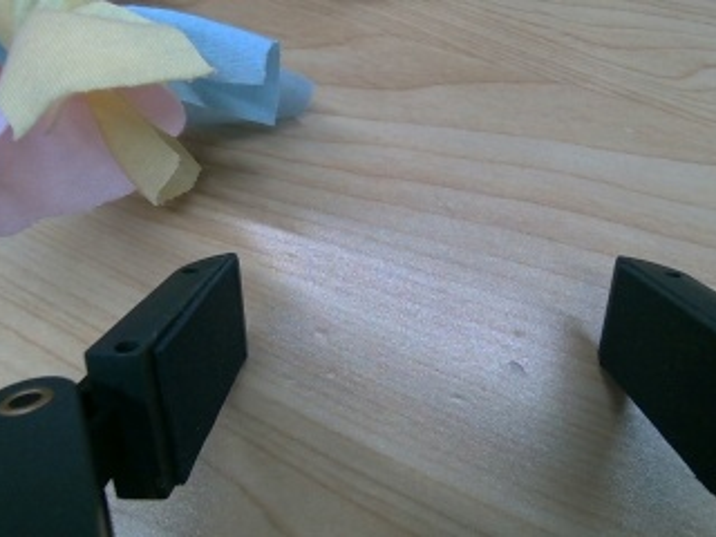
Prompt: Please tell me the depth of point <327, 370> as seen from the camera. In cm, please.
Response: 10.0

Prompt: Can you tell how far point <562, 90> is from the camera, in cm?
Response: 13.4

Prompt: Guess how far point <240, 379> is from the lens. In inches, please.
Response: 4.0

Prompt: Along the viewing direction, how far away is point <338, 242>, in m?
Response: 0.114

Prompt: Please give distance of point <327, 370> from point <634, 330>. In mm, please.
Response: 57

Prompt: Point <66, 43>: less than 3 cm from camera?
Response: no

